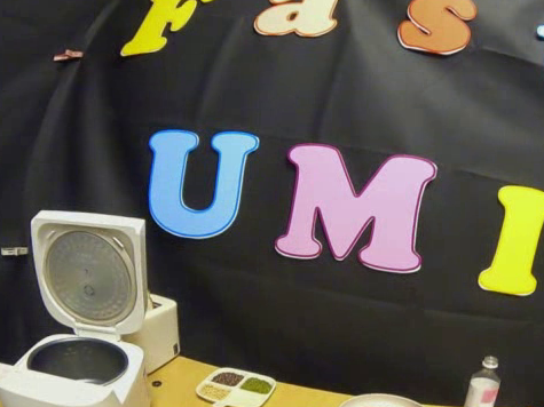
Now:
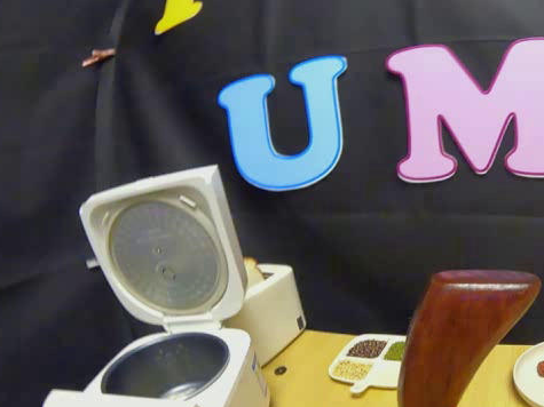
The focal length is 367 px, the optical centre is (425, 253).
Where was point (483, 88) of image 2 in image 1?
[356, 192]
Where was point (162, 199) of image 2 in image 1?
[99, 234]
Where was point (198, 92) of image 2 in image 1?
[135, 127]
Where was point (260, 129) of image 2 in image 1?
[176, 180]
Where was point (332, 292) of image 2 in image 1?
[204, 328]
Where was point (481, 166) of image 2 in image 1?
[340, 254]
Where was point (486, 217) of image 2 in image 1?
[335, 294]
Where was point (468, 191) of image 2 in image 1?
[327, 271]
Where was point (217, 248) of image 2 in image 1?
[131, 282]
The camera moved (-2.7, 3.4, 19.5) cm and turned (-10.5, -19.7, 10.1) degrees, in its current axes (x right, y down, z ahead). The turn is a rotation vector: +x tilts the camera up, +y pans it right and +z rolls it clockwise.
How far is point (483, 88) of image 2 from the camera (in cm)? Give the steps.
In image 1: (356, 192)
Lens distortion: too large to triangulate
Depth ≈ 61.2 cm
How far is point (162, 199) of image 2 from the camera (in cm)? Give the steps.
In image 1: (99, 234)
Lens distortion: too large to triangulate
Depth ≈ 37.4 cm
